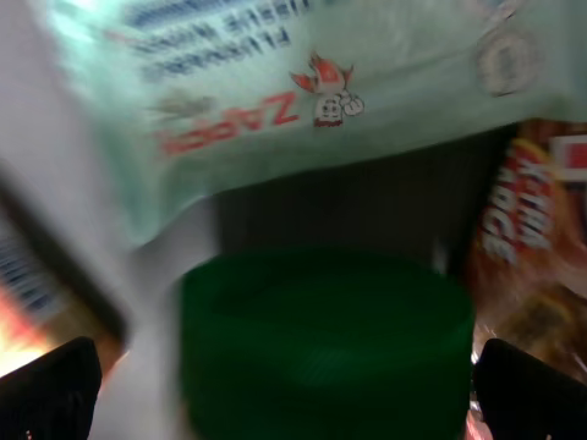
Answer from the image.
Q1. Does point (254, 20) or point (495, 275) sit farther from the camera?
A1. Point (495, 275).

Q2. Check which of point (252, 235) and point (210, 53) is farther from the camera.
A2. Point (252, 235).

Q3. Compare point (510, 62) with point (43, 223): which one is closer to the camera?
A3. Point (510, 62).

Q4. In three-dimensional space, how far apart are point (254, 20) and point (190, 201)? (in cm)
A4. ~4.5 cm.

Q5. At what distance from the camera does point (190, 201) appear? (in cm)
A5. ~10.0 cm.

